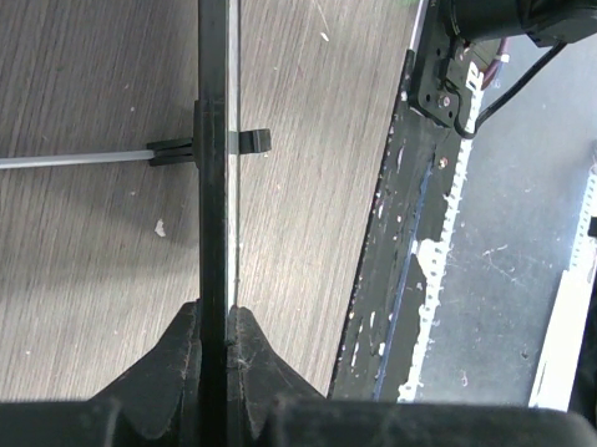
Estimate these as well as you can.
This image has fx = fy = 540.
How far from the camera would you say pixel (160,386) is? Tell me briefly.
The camera is 8.3 cm from pixel (160,386).
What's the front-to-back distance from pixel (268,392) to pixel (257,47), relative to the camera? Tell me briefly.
Looks like 26.0 cm.
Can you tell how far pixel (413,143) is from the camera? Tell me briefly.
Its depth is about 48.0 cm.
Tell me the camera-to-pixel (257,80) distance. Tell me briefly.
About 34.5 cm from the camera.
